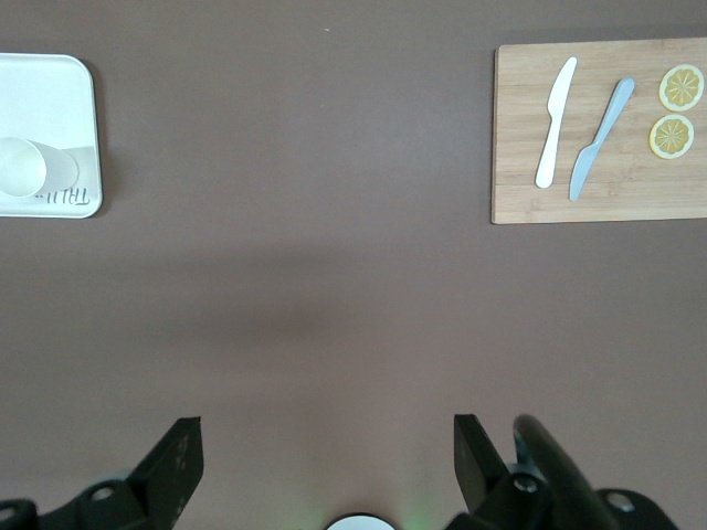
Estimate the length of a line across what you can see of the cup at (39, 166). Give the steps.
Actual size: about 6.4 cm
Endpoints: (39, 142), (39, 193)
Size in the image = 193 - 142 = 51 px
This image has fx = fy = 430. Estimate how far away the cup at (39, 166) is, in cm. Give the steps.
Distance = focal length * actual size / size in the image = 430 * 6.4 / 51 = 54.0 cm
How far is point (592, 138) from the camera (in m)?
0.587
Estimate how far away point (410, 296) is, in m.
0.642
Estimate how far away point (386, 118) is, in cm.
59.5
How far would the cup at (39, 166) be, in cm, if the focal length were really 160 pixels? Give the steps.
Distance = focal length * actual size / size in the image = 160 * 6.4 / 51 = 20.1 cm
